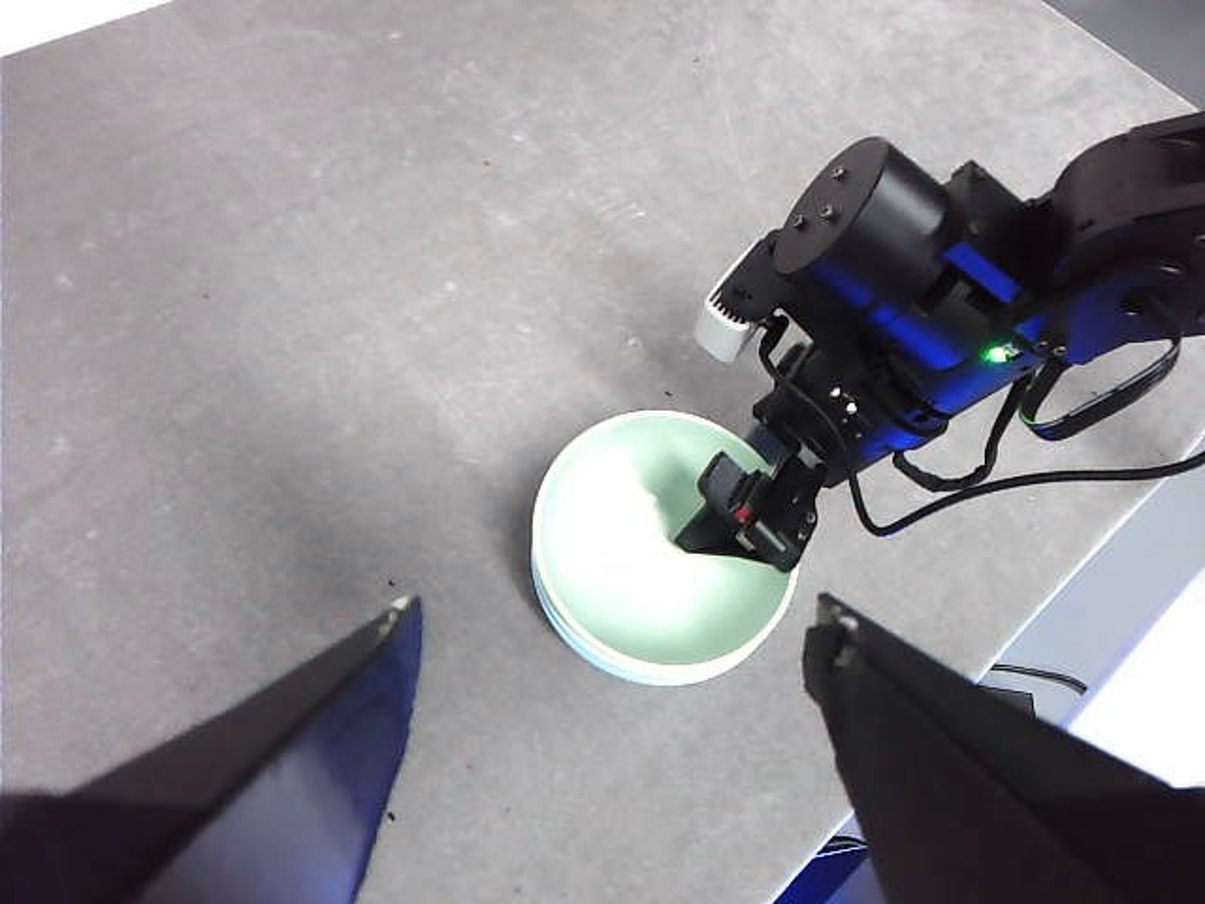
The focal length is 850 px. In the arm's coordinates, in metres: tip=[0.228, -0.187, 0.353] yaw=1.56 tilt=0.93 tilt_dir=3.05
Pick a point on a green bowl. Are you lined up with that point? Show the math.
Green bowl: at (654, 613)
Spot straight below the gripper: (547, 887)
Gap right in the picture ≈ 0.051 m
Gap up in the picture ≈ 0.126 m
Picture right, in the arm's axes = (cos(yaw), sin(yaw)) = (cos(1.56), sin(1.56)) = (0.011, 1.000)
Picture up, in the arm's axes = (-sin(yaw), cos(yaw)) = (-1.000, 0.011)
Move = gap right × picture right + gap up × picture up = 0.051 × (0.011, 1.000) + 0.126 × (-1.000, 0.011) = (-0.125, 0.052) m
Goal = tip + move = (0.228, -0.187) + (-0.125, 0.052) = (0.103, -0.135) m
Length of the move = √((-0.125)² + 0.052²) = 0.135 m
Lined up (within 0.02 m)? 0.135 ≥ 0.02, so no
